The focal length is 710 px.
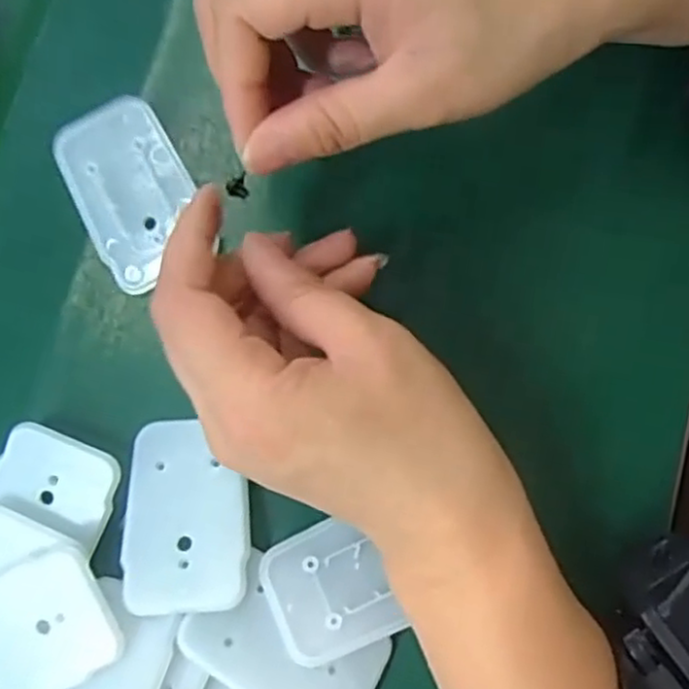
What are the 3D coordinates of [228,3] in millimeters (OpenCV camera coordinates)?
(-33, -97, 201)

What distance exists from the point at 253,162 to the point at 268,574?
0.143 m

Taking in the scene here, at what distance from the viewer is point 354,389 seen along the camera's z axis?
0.632 ft

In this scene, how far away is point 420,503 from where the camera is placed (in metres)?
0.192

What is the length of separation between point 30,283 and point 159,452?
9.0 cm

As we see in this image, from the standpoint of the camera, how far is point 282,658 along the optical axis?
0.250 m

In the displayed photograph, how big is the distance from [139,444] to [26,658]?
3.12 inches

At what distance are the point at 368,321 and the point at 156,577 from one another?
12.2 centimetres

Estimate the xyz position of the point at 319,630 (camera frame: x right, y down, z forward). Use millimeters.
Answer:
(-9, 100, 251)

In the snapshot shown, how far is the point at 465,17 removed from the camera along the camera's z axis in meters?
0.200

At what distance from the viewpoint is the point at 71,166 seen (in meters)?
0.278

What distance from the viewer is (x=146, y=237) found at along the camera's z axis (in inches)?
11.04

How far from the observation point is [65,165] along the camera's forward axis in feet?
0.911

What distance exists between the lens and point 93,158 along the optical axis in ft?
0.910

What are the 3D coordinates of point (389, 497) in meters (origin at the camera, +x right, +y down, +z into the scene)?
(0.012, 0.041, 0.193)

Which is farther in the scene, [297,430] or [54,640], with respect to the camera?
[54,640]

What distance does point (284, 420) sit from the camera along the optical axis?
0.621ft

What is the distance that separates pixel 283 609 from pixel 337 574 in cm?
2.2

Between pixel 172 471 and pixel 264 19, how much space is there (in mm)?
160

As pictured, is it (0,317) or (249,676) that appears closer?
(249,676)

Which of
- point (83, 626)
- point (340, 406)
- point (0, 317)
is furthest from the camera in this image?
point (0, 317)

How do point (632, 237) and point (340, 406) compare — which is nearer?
point (340, 406)

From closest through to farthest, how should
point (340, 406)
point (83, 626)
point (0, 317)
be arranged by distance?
point (340, 406) < point (83, 626) < point (0, 317)
